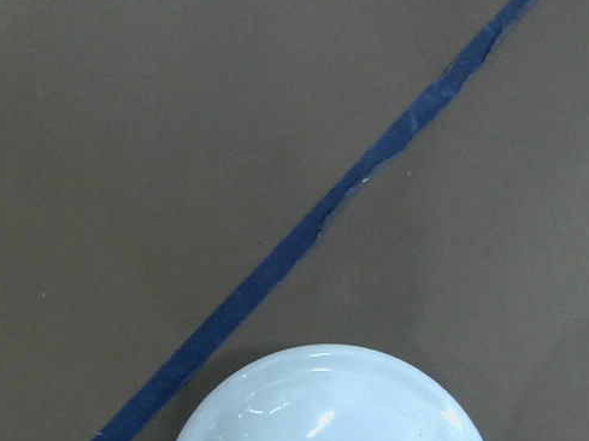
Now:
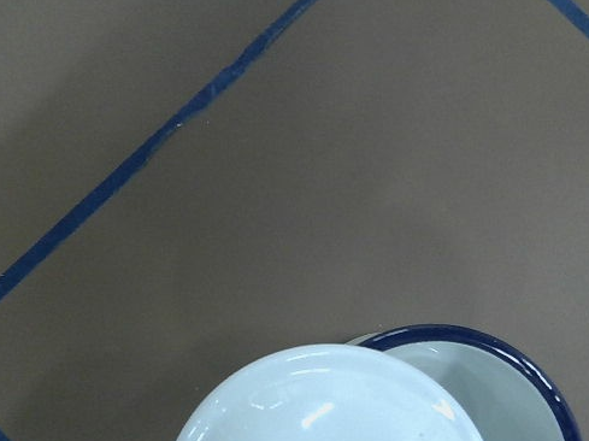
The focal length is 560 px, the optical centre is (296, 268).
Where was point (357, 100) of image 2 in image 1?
out of view
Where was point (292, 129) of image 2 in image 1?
[537, 180]
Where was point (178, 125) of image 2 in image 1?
[363, 180]
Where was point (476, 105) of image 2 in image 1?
out of view
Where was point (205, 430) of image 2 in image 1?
moved
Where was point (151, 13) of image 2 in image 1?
[308, 0]
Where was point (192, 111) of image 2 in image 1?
[382, 156]
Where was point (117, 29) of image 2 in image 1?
[256, 27]
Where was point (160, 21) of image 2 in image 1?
[324, 12]
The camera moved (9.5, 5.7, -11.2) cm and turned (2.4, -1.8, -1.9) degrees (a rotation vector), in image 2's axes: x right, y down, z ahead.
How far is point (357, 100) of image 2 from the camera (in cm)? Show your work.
In image 1: out of view, so can't triangulate
Estimated depth ≈ 31.1 cm
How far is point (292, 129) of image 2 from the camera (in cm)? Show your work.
In image 1: (537, 180)
Lens distortion: small
With the camera's turn undone = (537, 180) rotated by (-2.4, 1.8, 1.9) degrees = (559, 211)
Disparity in x = 559 − 292 = 267 px
Pixels from centre = 559 − 296 = 263 px
Depth = (focal length × move right − pixels from centre × move ahead) ÷ disparity = (560 × 9.5 − 263 × (-11.2)) ÷ 267 = (5320 − (-2945.6)) ÷ 267 = 8265.6 ÷ 267 = 31.0 cm
